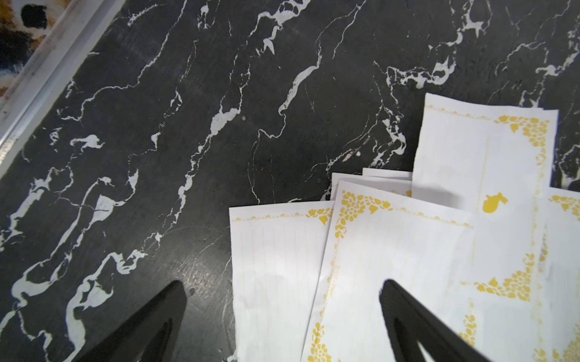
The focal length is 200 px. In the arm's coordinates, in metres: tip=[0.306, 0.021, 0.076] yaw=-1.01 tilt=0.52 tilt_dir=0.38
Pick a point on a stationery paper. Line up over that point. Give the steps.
Stationery paper: at (278, 234)
Where the gripper would land: (275, 249)
Offset right in the image ≈ 0.002 m
Offset up in the image ≈ 0.011 m
Image right, in the arm's axes = (cos(yaw), sin(yaw)) = (cos(-1.01), sin(-1.01)) = (0.532, -0.847)
Image up, in the arm's axes = (-sin(yaw), cos(yaw)) = (0.847, 0.532)
Move = offset right × image right + offset up × image up = 0.002 × (0.532, -0.847) + 0.011 × (0.847, 0.532) = (0.010, 0.004) m
Goal = tip + move = (0.306, 0.021) + (0.010, 0.004) = (0.316, 0.025) m
Distance to move = √(0.010² + 0.004²) = 0.011 m
Lined up to begin with (within 0.02 m)? 0.011 < 0.02, so yes
